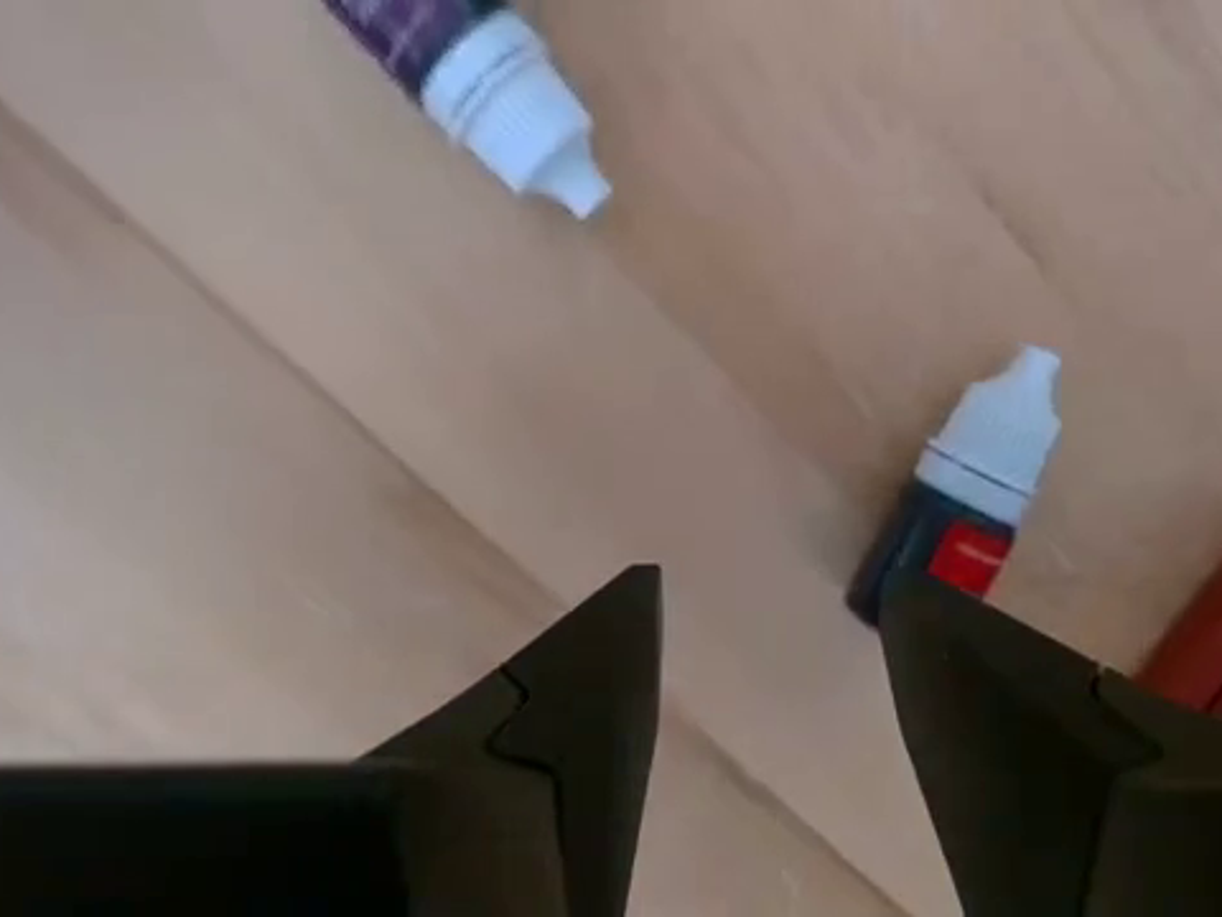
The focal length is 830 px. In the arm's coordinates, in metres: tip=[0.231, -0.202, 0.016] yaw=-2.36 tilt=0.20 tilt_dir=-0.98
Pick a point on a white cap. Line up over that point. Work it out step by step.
White cap: at (472, 62)
Where the gripper would land: (757, 556)
Offset right in the image ≈ -0.041 m
Offset up in the image ≈ 0.073 m
Image right, in the arm's axes = (cos(yaw), sin(yaw)) = (cos(-2.36), sin(-2.36)) = (-0.710, -0.704)
Image up, in the arm's axes = (-sin(yaw), cos(yaw)) = (0.704, -0.710)
Move = offset right · image right + offset up · image up = -0.041 · (-0.710, -0.704) + 0.073 · (0.704, -0.710) = (0.081, -0.023) m
Target = tip + move = (0.231, -0.202) + (0.081, -0.023) = (0.312, -0.225) m
Distance to move = √(0.081² + (-0.023)²) = 0.084 m
Lined up to begin with (within 0.02 m)? 0.084 ≥ 0.02, so no
